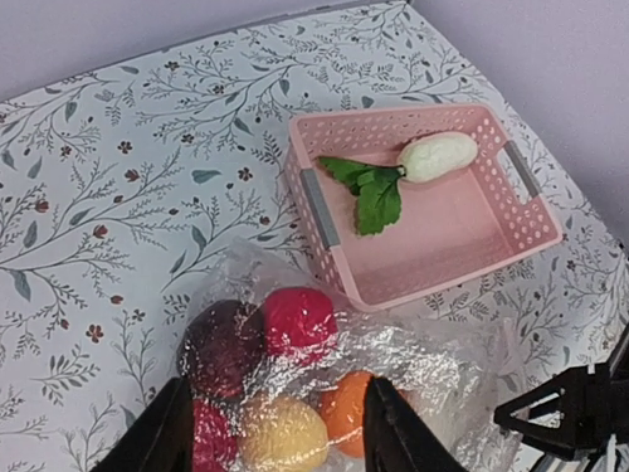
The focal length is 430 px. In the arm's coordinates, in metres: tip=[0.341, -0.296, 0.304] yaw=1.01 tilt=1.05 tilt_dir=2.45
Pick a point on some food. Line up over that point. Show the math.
Food: at (283, 433)
Going straight down, the gripper lands at: (212, 419)
Gap right in the image ≈ 0.054 m
Gap up in the image ≈ -0.010 m
Image right, in the arm's axes = (cos(yaw), sin(yaw)) = (cos(1.01), sin(1.01)) = (0.532, 0.847)
Image up, in the arm's axes = (-sin(yaw), cos(yaw)) = (-0.847, 0.532)
Move = gap right × image right + gap up × image up = 0.054 × (0.532, 0.847) + (-0.010) × (-0.847, 0.532) = (0.037, 0.040) m
Target = tip + move = (0.341, -0.296) + (0.037, 0.040) = (0.378, -0.256) m
Distance to move = √(0.037² + 0.040²) = 0.054 m
Already lined up (within 0.02 m)? 0.054 ≥ 0.02, so no
